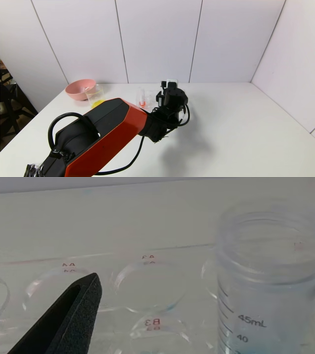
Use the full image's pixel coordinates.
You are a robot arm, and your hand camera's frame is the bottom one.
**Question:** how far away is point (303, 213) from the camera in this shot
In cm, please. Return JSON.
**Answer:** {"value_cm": 27.8}

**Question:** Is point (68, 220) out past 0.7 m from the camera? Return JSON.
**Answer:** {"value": false}

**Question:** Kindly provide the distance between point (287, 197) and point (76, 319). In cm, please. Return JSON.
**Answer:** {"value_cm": 26.4}

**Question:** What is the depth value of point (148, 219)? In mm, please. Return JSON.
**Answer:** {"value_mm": 290}

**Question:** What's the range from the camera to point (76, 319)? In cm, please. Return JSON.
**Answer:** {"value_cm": 9.7}

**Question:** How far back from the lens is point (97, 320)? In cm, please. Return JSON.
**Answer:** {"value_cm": 21.7}

